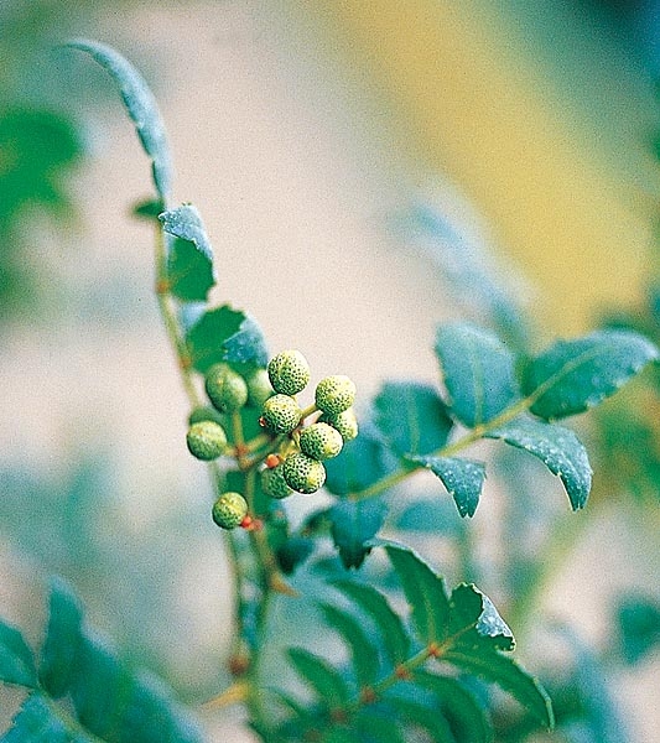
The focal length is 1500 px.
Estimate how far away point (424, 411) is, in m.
0.180
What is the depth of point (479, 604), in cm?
15.9
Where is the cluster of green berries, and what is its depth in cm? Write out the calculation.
Location: (310, 436)
Opposite edges: (299, 492), (303, 357)
Apparent size = sqrt((303 - 299)**2 + (492 - 357)**2) = 135 px
Actual size ~ 1.4 cm
Depth = focal length * actual size / apparent size = 1500 * 1.4 / 135 = 15.6 cm
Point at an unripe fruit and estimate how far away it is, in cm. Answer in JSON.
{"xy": [225, 388], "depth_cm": 16.0}
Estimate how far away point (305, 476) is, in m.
0.150
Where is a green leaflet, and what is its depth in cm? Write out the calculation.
Location: (136, 109)
Opposite edges: (97, 41), (169, 195)
Apparent size = sqrt((169 - 97)**2 + (195 - 41)**2) = 170 px
Actual size ~ 1.8 cm
Depth = focal length * actual size / apparent size = 1500 * 1.8 / 170 = 15.9 cm
